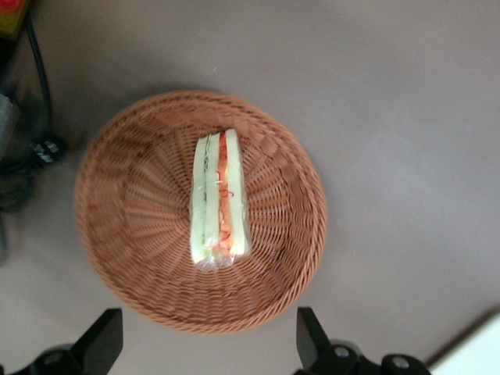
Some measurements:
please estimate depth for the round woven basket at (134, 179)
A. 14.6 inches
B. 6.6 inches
A
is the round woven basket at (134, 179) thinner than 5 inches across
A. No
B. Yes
A
